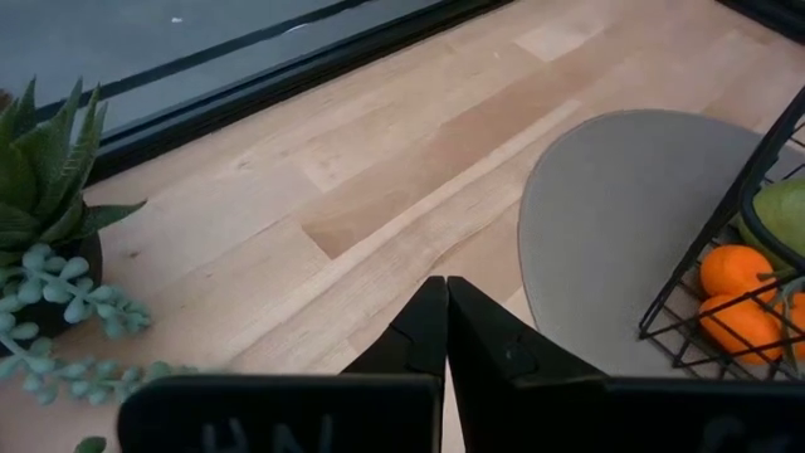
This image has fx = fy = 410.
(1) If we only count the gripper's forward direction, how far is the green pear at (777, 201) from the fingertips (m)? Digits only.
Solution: 0.171
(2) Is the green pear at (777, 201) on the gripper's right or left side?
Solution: right
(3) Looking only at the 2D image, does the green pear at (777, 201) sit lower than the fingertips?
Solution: no
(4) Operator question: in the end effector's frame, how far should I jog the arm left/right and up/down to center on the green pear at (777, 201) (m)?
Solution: 0.245 to the right / 0.021 down
